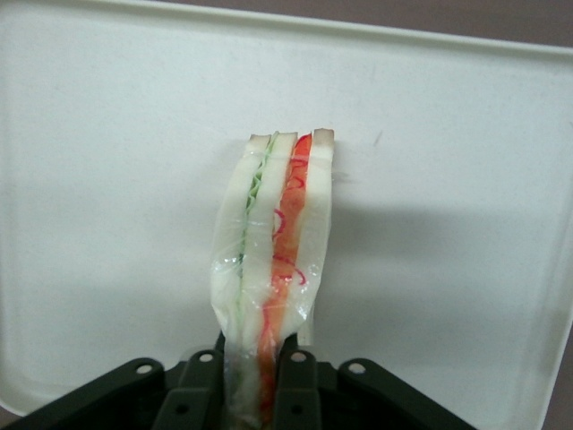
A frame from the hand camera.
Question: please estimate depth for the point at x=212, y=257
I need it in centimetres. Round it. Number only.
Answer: 14

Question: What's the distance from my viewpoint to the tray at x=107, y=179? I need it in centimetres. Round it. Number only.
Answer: 21

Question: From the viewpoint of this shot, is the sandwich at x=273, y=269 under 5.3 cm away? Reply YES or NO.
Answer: NO.

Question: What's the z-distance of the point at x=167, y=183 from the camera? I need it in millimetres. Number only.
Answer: 215

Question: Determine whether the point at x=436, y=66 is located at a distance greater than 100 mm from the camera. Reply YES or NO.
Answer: YES.

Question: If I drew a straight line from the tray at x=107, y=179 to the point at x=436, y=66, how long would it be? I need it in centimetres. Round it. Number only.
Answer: 21

